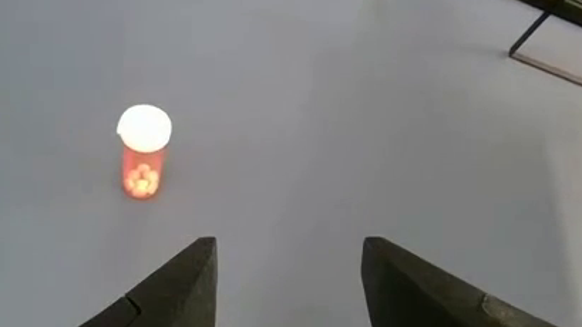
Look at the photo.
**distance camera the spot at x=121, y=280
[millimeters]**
250 millimeters.

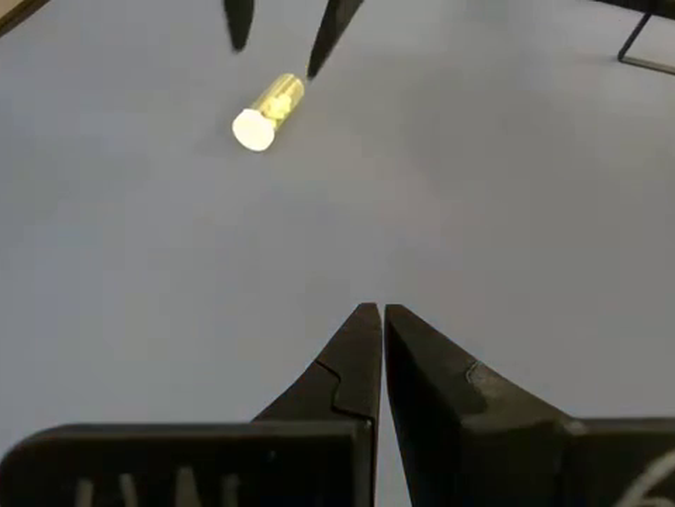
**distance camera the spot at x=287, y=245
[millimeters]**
268 millimeters.

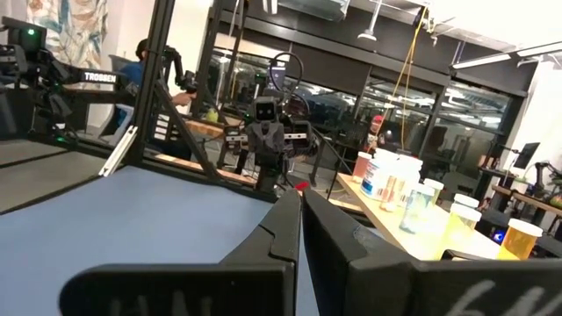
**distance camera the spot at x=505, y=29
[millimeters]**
3495 millimeters.

